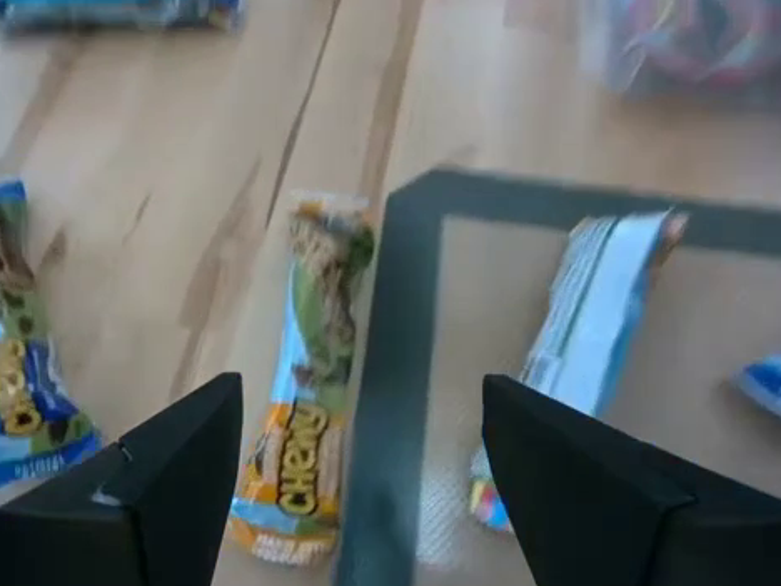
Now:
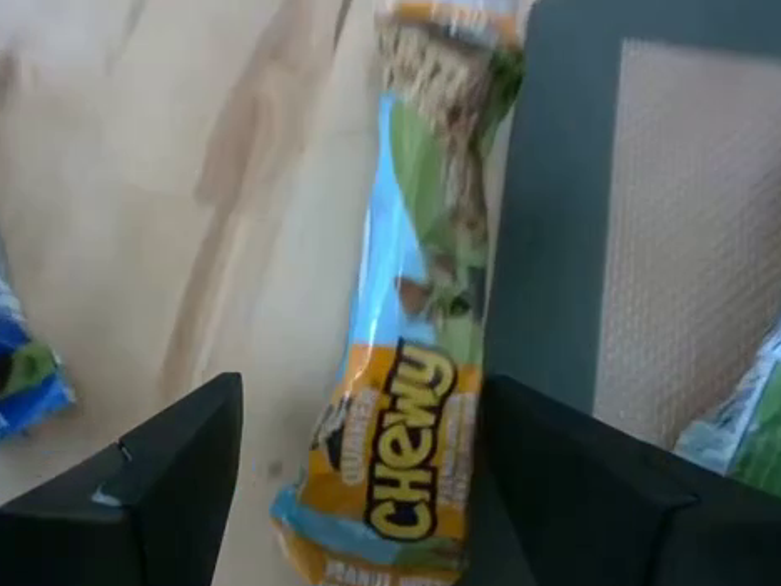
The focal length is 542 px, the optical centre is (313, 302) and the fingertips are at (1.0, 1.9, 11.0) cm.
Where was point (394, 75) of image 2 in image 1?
[296, 248]
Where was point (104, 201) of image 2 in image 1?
[121, 326]
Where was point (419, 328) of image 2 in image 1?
[306, 392]
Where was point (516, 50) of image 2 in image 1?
[368, 230]
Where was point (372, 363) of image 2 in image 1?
[280, 412]
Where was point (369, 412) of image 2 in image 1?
[277, 441]
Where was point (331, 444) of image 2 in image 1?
[257, 460]
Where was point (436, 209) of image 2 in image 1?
[317, 325]
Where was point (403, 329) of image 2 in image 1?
[296, 393]
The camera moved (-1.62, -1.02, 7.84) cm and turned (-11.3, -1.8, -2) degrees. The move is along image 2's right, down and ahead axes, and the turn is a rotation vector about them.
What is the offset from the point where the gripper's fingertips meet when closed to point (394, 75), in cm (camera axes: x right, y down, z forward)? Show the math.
Same point in image 1: (296, 248)
Lens distortion: small
Corrected for the turn = (296, 248) rotated by (11.3, 1.8, 2) degrees = (317, 136)
Disparity in x = 317 - 394 = -77 px
Pixels from centre = 317 - 313 = 4 px
Depth = (focal length * move right - pixels from centre * move ahead) / disparity = (542 * (-1.62) - 4 * 7.84) / (-77) = (-878.04 - 31.36) / (-77) = -909.4 / (-77) = 11.8 cm
Right of the camera = (x - centre x) * depth / focal length = (394 - 313) * 11.8 / 542 = 1.8 cm
Down from the camera = (y - centre y) * depth / focal length = (75 - 302) * 11.8 / 542 = -4.9 cm
Offset = (right, down, depth) - fingertips = (1.8, -4.9, 11.8) - (1.0, 1.9, 11.0) = (0.8, -6.8, 0.8) cm
If I closed now, would that point be between the fingertips? no
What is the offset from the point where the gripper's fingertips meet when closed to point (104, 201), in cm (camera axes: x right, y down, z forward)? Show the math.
Same point in image 1: (121, 326)
Lens distortion: small
Corrected for the turn = (121, 326) rotated by (11.3, 1.8, 2) degrees = (139, 212)
Disparity in x = 139 - 104 = 35 px
Pixels from centre = 139 - 313 = -174 px
Depth = (focal length * move right - pixels from centre * move ahead) / disparity = (542 * (-1.62) - (-174) * 7.84) / 35 = (-878.04 - (-1364.16)) / 35 = 486.12 / 35 = 13.9 cm
Right of the camera = (x - centre x) * depth / focal length = (104 - 313) * 13.9 / 542 = -5.4 cm
Down from the camera = (y - centre y) * depth / focal length = (201 - 302) * 13.9 / 542 = -2.6 cm
Offset = (right, down, depth) - fingertips = (-5.4, -2.6, 13.9) - (1.0, 1.9, 11.0) = (-6.4, -4.5, 2.9) cm
If I closed now, would that point be between the fingertips? no
